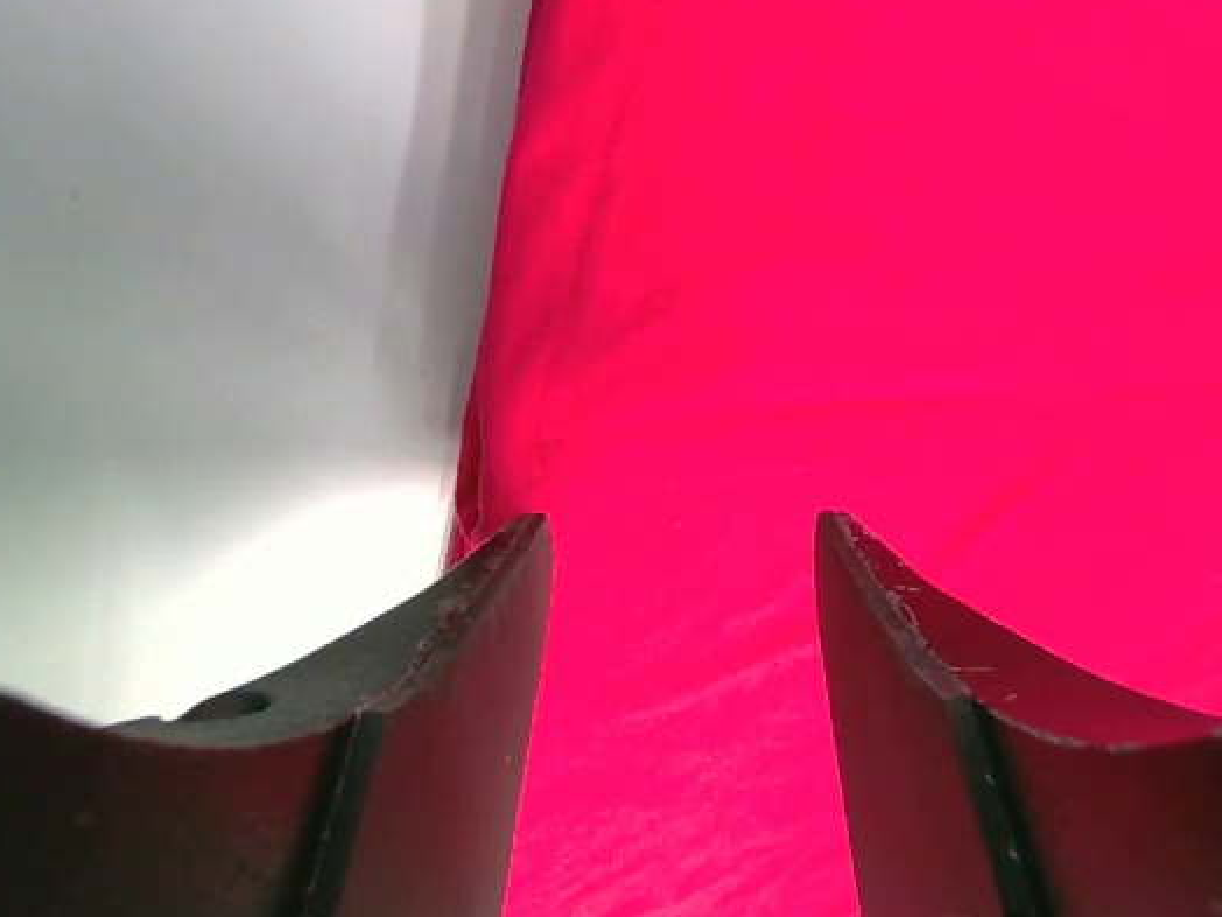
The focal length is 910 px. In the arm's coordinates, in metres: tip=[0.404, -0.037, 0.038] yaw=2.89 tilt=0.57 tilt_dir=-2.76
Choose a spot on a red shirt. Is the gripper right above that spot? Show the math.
Red shirt: pixel (938, 211)
Spot straight below the gripper: (621, 466)
Gap right in the picture ≈ 0.068 m
Gap up in the picture ≈ 0.037 m
Picture right, in the arm's axes = (cos(yaw), sin(yaw)) = (cos(2.89), sin(2.89)) = (-0.969, 0.249)
Picture up, in the arm's axes = (-sin(yaw), cos(yaw)) = (-0.249, -0.969)
Move = gap right × picture right + gap up × picture up = 0.068 × (-0.969, 0.249) + 0.037 × (-0.249, -0.969) = (-0.075, -0.019) m
Goal = tip + move = (0.404, -0.037) + (-0.075, -0.019) = (0.329, -0.056) m
Distance to move = √((-0.075)² + (-0.019)²) = 0.077 m
Lined up (within 0.02 m)? 0.077 ≥ 0.02, so no
